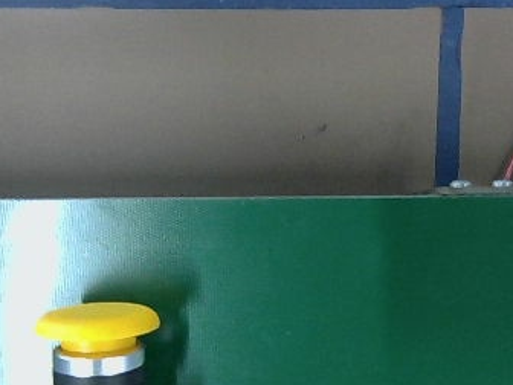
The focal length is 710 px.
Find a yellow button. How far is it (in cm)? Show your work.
Location: (100, 329)
Endpoints: (35, 330), (153, 330)
Size in pixels = 153 - 35 = 118 px
Actual size ≈ 3.8 cm
Depth = focal length · actual size / size in pixels = 710 · 3.8 / 118 = 22.9 cm
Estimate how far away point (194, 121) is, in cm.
31.6
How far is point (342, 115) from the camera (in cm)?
31.3
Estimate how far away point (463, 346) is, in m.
0.248
